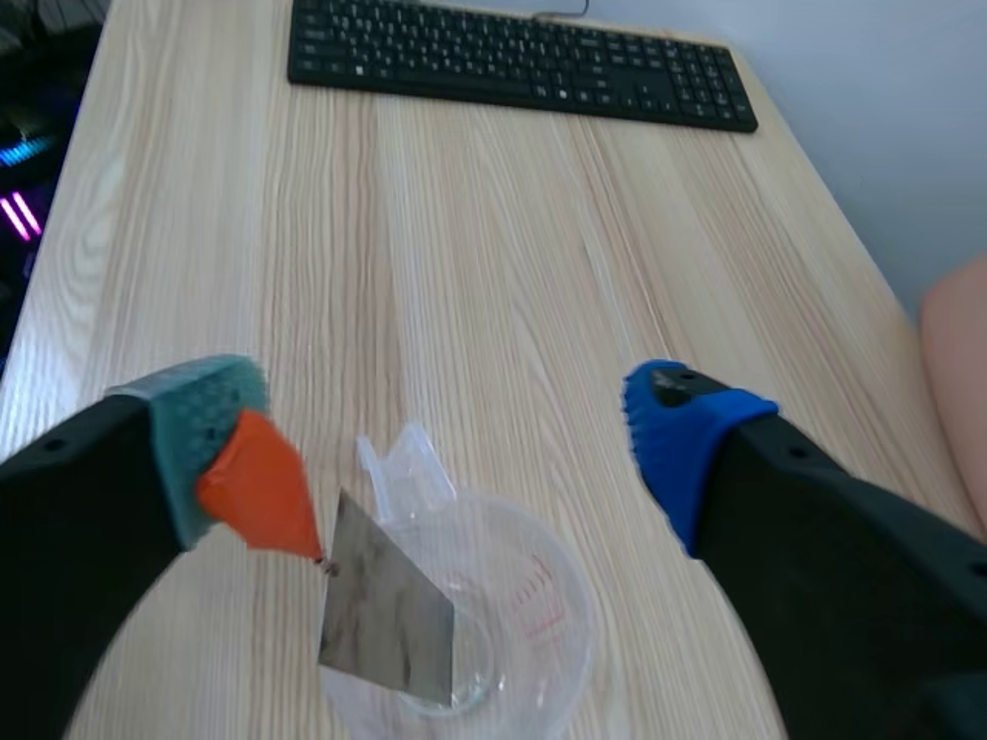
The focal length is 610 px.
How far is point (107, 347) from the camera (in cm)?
32.1
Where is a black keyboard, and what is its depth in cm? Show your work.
Location: (515, 62)
Opposite edges: (289, 35), (741, 84)
Span in pixels = sqrt((741 - 289)^2 + (84 - 35)^2) = 455 px
Actual span ≈ 41.0 cm
Depth = focal length * actual span / span in pixels = 610 * 41.0 / 455 = 55.0 cm
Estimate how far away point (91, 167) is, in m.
0.384
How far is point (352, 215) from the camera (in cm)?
40.6
